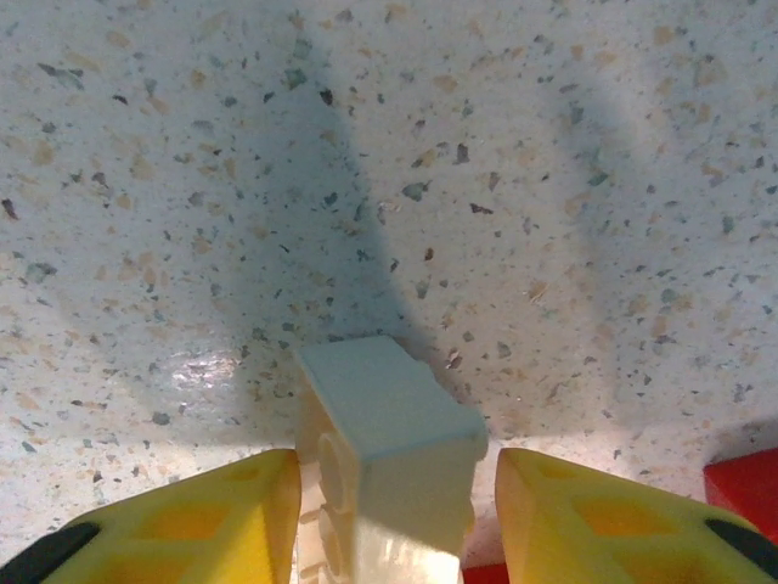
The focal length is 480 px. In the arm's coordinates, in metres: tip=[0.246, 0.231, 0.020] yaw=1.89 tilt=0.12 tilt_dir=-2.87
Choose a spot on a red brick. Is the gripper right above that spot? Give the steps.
Red brick: pixel (744, 484)
Spot straight below the gripper: (397, 473)
Gap right in the picture ≈ 0.073 m
Gap up in the picture ≈ -0.008 m
Picture right, in the arm's axes = (cos(yaw), sin(yaw)) = (cos(1.89), sin(1.89)) = (-0.314, 0.949)
Picture up, in the arm's axes = (-sin(yaw), cos(yaw)) = (-0.949, -0.314)
Move = gap right × picture right + gap up × picture up = 0.073 × (-0.314, 0.949) + (-0.008) × (-0.949, -0.314) = (-0.015, 0.072) m
Goal = tip + move = (0.246, 0.231) + (-0.015, 0.072) = (0.231, 0.303) m
Distance to move = √((-0.015)² + 0.072²) = 0.074 m
Lined up (within 0.02 m)? 0.074 ≥ 0.02, so no
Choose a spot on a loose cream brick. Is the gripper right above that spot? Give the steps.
Loose cream brick: pixel (387, 420)
Spot straight below the gripper: (397, 473)
Gap right in the picture ≈ -0.002 m
Gap up in the picture ≈ 0.021 m
Picture right, in the arm's axes = (cos(yaw), sin(yaw)) = (cos(1.89), sin(1.89)) = (-0.314, 0.949)
Picture up, in the arm's axes = (-sin(yaw), cos(yaw)) = (-0.949, -0.314)
Move = gap right × picture right + gap up × picture up = -0.002 × (-0.314, 0.949) + 0.021 × (-0.949, -0.314) = (-0.019, -0.008) m
Goal = tip + move = (0.246, 0.231) + (-0.019, -0.008) = (0.227, 0.223) m
Distance to move = √((-0.019)² + (-0.008)²) = 0.021 m
Lined up (within 0.02 m)? 0.021 ≥ 0.02, so no
